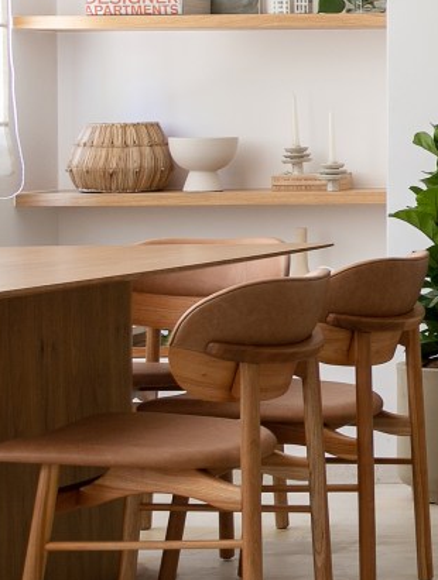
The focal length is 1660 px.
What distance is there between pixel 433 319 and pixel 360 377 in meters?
1.35

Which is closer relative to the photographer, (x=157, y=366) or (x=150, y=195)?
(x=157, y=366)

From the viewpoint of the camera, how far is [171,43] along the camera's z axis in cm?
635

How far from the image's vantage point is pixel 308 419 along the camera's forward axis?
11.7ft

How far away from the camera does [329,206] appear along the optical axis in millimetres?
6313

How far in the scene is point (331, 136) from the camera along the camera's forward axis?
6.19 m

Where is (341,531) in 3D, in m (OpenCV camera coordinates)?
(0.35, 0.69, 4.80)

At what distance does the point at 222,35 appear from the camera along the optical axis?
6319 mm

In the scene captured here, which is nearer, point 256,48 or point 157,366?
point 157,366

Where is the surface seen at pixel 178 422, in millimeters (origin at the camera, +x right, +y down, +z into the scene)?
(-85, 281, 3584)

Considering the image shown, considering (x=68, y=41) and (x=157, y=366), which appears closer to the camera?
(x=157, y=366)

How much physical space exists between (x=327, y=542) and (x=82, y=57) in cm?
332

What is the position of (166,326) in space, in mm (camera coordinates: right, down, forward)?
(-139, 96, 4415)

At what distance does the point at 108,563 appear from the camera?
14.2 ft

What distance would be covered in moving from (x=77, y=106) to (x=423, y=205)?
186 centimetres

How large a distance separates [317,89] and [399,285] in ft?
8.09

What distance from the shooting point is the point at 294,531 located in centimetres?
480

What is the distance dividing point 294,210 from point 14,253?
1948 millimetres

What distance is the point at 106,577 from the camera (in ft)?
14.1

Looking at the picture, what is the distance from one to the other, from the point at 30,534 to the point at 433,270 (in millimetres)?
2053

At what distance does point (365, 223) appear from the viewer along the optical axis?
20.6 feet
